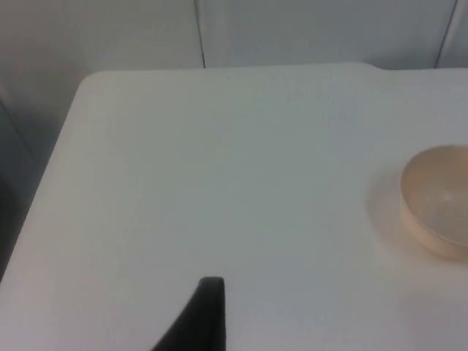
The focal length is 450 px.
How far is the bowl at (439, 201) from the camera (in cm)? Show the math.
Physical span ~ 12.7 cm
Opposite edges: (433, 147), (433, 252)
Span in the image = 252 - 147 = 105 px
Distance from the camera = focal length * physical span / span in the image = 450 * 12.7 / 105 = 54.4 cm
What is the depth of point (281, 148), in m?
0.646
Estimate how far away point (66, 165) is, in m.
0.650
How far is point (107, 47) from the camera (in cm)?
75.3
